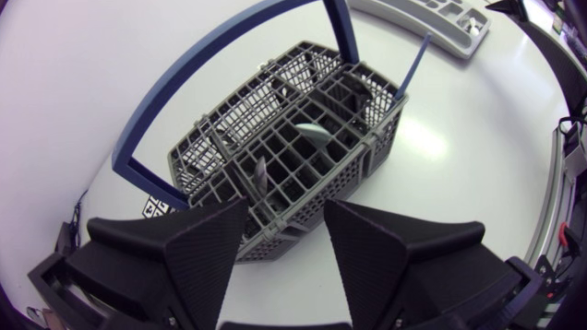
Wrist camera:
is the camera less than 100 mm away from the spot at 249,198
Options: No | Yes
No
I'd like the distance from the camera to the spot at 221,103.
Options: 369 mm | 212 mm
212 mm
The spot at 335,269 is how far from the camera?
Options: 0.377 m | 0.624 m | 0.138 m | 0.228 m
0.228 m
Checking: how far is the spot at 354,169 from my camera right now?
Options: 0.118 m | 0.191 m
0.191 m
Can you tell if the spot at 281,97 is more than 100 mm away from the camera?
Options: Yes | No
Yes
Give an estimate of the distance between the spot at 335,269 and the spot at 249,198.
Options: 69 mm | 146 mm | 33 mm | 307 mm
146 mm
